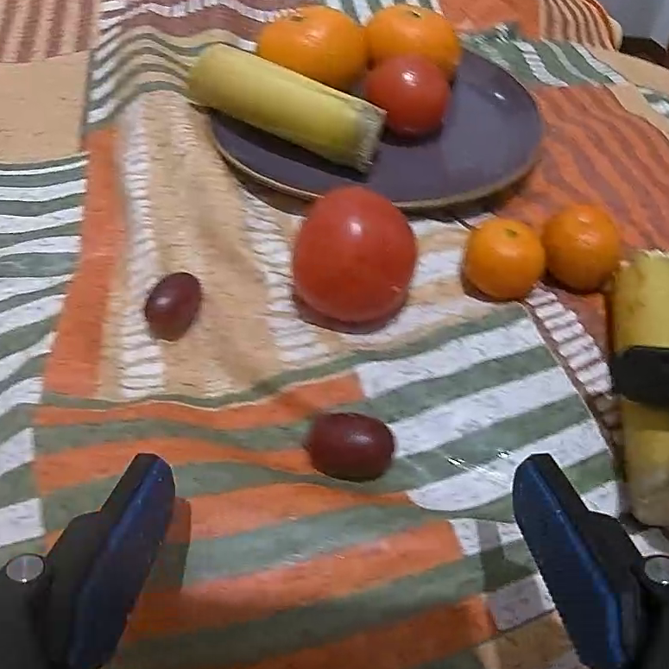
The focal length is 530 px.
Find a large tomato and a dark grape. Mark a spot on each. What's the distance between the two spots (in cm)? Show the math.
Large tomato: pixel (354, 253), depth ≈ 18.1 cm
Dark grape: pixel (350, 444), depth ≈ 15.7 cm
Gap in the image plane ≈ 6.1 cm
Depth gap = 18.1 − 15.7 = 2.4 cm
Distance = √(gap in the image plane² + depth gap²) = √(6.1² + 2.4²) = 6.6 cm
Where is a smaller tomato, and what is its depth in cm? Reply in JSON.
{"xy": [407, 95], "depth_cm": 26.2}
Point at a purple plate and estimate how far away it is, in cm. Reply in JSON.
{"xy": [483, 145], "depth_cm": 27.9}
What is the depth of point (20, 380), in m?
0.170
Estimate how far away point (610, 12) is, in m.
1.638
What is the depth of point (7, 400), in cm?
16.3
